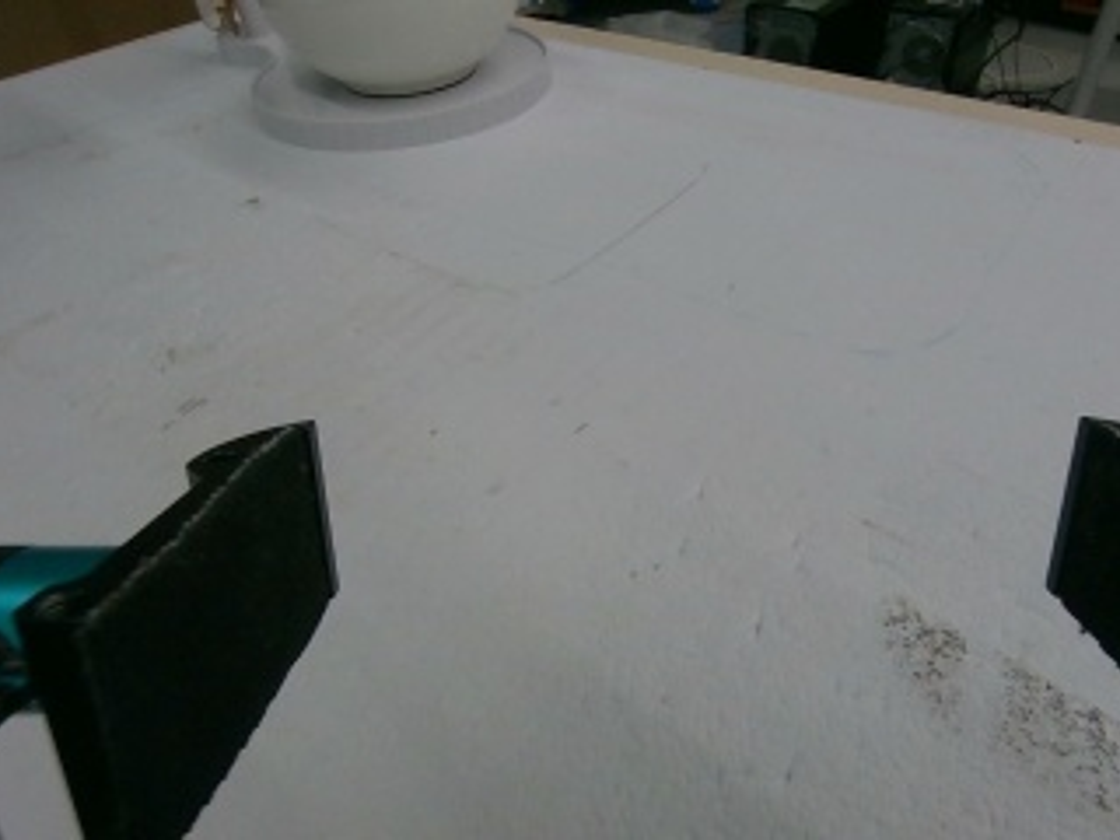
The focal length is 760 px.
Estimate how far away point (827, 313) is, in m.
0.261
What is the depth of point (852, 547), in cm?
19.0
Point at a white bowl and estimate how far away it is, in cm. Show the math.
Position in the image: (393, 47)
Opposite edges: (288, 47), (495, 47)
Size in the image = 495 - 288 = 207 px
Physical size: about 10.2 cm
Depth = focal length * physical size / size in the image = 760 * 10.2 / 207 = 37.4 cm
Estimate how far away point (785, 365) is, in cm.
24.2
